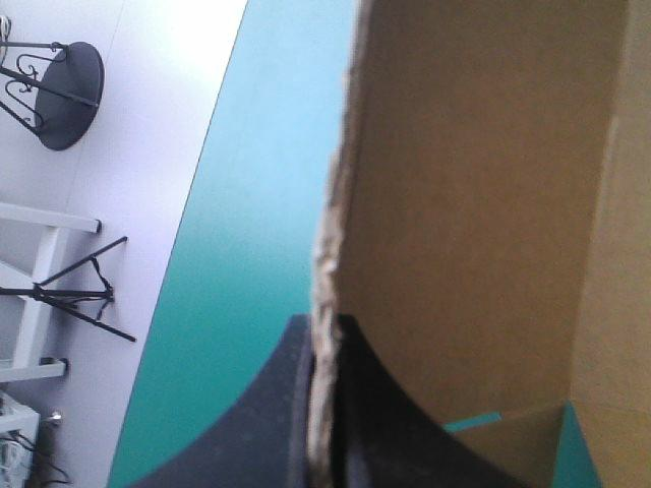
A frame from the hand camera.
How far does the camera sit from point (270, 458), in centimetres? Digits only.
6
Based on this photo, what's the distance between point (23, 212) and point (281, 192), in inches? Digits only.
68
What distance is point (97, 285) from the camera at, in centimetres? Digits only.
198
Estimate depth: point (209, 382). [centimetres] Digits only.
47
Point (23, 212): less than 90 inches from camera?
yes
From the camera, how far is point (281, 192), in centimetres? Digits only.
46
